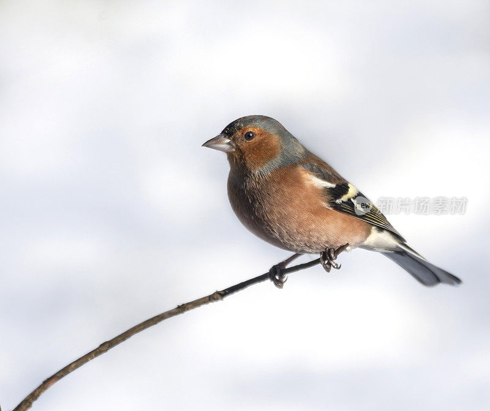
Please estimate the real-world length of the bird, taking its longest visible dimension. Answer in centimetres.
14.0
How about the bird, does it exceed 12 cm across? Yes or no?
no
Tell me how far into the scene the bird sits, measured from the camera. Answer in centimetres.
39.1
